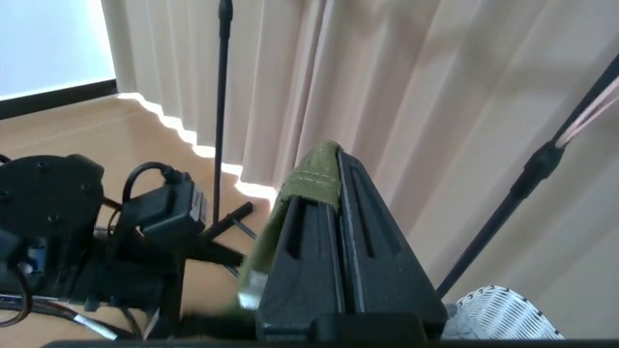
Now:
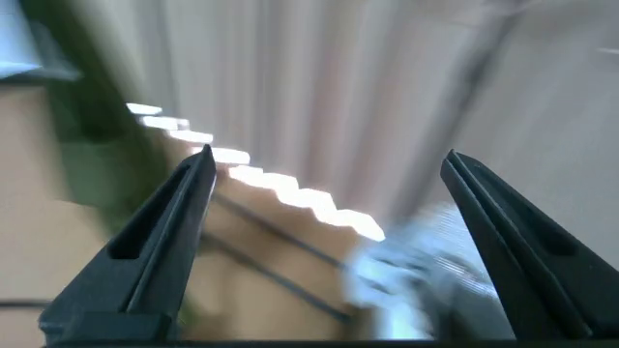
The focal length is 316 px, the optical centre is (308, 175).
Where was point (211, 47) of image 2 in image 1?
[268, 92]
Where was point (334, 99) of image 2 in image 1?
[379, 156]
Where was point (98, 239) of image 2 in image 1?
hidden
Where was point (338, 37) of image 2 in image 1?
[394, 100]
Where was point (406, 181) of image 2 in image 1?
[443, 247]
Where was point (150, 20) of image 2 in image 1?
[216, 60]
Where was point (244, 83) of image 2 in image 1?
[293, 128]
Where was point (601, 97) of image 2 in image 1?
out of view
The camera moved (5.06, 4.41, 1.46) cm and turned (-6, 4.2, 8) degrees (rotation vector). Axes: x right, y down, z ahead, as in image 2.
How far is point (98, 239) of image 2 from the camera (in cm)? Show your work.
Same point in image 1: hidden, so can't triangulate
Depth by eye ≈ 106.3 cm
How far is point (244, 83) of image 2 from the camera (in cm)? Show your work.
Same point in image 1: (293, 128)
Lens distortion: small
Without the rotation = (293, 128) rotated by (6, -4.2, -8) degrees = (260, 97)
Parallax in x = 260 − 244 = 16 px
Pixels from centre = 260 − 308 = -48 px
Depth = (focal length × move right − pixels from centre × move ahead) ÷ parallax = (316 × 5.06 − (-48) × 1.46) ÷ 16 = (1598.96 − (-70.08)) ÷ 16 = 1669.04 ÷ 16 = 104.3 cm
